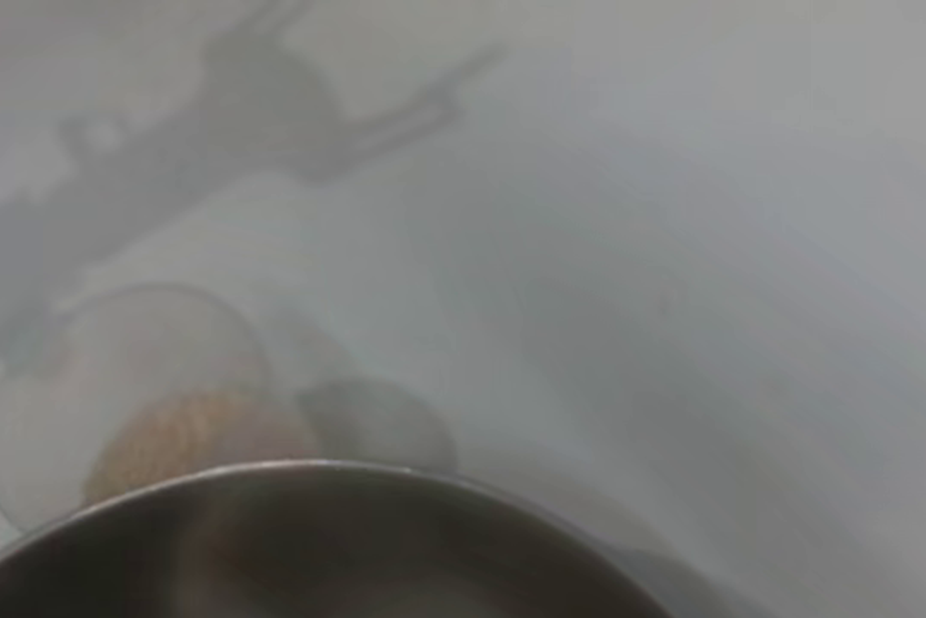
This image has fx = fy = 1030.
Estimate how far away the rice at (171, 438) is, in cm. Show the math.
Real size: about 4.7 cm
Edge pixels: (95, 464), (253, 411)
Size in the image = sqrt((253 - 95)^2 + (464 - 411)^2) = 167 px
Depth = focal length * real size / size in the image = 1030 * 4.7 / 167 = 29.0 cm
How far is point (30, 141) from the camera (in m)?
0.353
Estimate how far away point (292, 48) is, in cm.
35.1
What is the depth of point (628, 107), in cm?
32.6
